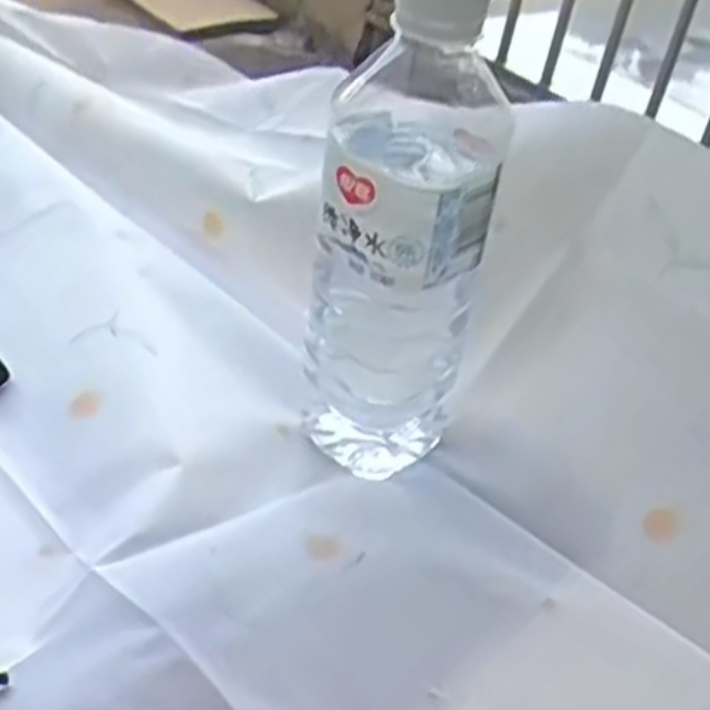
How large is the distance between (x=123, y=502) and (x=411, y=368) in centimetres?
14.3

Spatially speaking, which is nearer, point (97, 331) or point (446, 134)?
point (446, 134)

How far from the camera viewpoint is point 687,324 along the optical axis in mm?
458

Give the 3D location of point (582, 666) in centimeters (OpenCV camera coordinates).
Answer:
(8.0, 10.9, 36.8)

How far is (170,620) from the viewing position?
0.35 meters

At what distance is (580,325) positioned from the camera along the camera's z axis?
48.8 centimetres

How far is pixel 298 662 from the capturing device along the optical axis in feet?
1.15

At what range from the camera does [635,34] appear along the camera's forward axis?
2.38 metres

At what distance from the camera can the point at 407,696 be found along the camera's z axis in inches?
13.81

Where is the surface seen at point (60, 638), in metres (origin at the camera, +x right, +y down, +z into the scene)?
(-0.104, 0.100, 0.364)

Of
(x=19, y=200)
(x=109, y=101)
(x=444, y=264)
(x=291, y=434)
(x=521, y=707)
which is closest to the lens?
(x=521, y=707)

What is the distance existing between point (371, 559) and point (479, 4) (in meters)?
0.20

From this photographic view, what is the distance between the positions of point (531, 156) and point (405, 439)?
0.15 meters

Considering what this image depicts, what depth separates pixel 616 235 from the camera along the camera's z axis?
0.49 m

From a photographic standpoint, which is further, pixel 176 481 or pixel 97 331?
pixel 97 331

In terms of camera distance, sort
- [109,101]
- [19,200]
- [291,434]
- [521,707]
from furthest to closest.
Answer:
[109,101] → [19,200] → [291,434] → [521,707]

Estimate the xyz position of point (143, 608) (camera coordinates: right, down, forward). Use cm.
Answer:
(-7.4, 8.8, 36.0)

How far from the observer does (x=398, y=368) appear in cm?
47.9

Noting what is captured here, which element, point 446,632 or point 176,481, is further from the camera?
point 176,481

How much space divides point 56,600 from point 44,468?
0.08m

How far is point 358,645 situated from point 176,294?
8.62 inches

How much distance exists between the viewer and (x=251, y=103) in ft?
2.20

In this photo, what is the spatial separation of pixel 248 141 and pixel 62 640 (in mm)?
344
